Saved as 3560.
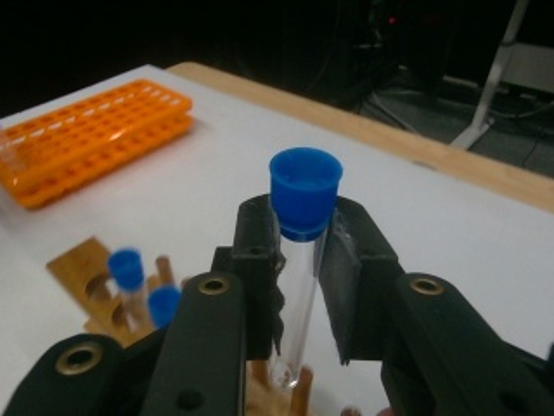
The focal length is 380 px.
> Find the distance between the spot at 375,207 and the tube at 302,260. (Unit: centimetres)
32.7
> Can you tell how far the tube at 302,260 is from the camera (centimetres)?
8.8
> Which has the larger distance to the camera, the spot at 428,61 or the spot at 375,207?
spot at 428,61
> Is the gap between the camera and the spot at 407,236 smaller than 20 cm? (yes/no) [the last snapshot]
no
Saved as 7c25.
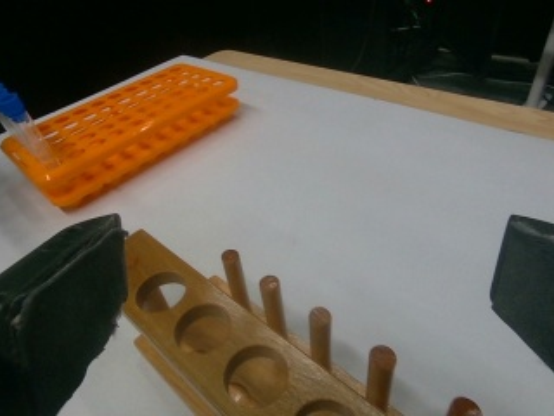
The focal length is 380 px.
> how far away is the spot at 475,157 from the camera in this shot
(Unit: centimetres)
35.3
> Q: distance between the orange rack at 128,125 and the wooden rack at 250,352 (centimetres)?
31.7
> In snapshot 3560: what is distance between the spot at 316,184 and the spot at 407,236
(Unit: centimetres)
31.1
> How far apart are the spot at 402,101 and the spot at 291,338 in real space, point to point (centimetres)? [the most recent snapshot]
37.9
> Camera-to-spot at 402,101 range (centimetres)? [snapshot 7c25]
49.2
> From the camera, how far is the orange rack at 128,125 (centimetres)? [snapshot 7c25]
38.8
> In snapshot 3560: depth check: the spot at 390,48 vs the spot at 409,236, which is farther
spot at 390,48
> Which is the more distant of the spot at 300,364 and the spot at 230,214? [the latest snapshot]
spot at 230,214
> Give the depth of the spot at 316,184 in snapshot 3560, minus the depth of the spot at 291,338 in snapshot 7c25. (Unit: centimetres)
-14.1
